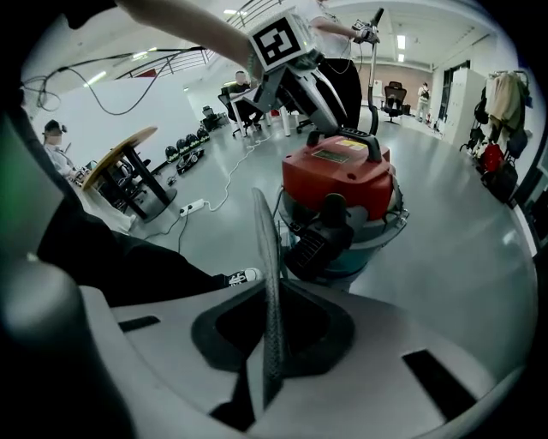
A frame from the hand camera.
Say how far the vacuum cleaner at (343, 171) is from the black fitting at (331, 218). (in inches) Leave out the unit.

2.9

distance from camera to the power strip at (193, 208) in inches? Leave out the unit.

38.4

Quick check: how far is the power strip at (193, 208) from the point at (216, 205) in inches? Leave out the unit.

8.8

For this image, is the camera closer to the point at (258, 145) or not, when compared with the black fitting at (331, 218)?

no

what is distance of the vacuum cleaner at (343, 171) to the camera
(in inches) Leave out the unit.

6.8

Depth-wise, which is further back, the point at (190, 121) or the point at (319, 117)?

point at (190, 121)

